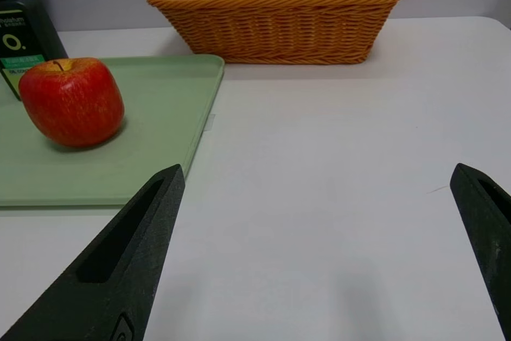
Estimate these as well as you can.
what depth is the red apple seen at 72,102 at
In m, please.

roughly 0.284 m

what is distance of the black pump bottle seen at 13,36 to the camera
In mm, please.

roughly 352 mm

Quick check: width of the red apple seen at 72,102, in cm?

roughly 7.5 cm

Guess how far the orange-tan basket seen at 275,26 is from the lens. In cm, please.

roughly 40.3 cm

